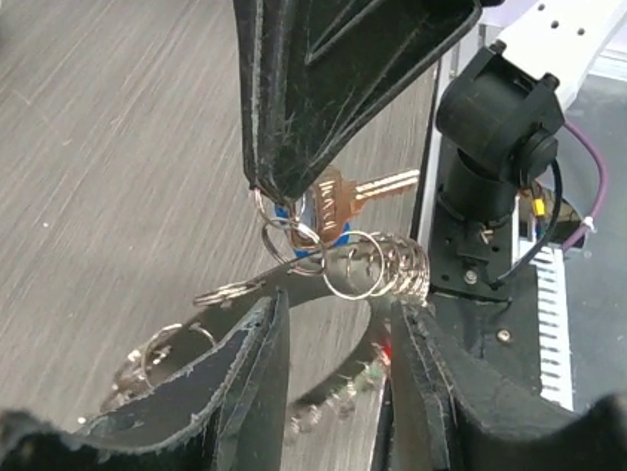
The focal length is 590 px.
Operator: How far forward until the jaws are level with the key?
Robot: 42 mm
